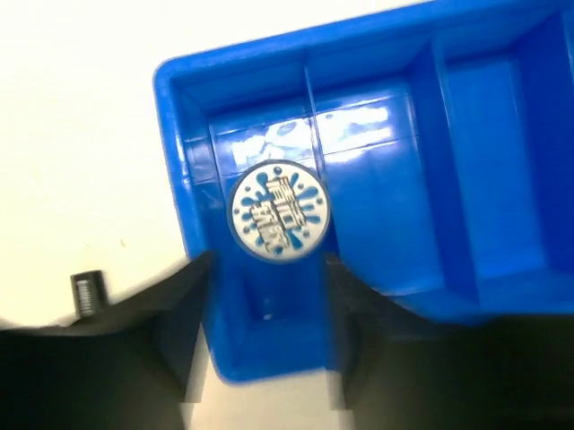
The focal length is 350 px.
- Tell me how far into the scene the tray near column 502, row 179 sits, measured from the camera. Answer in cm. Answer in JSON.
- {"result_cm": 27.5}
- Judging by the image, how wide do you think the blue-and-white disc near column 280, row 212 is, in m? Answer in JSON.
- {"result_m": 0.061}
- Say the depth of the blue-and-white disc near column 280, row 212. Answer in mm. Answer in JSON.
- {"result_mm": 215}
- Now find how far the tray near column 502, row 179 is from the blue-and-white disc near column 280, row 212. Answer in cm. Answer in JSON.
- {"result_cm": 18.7}
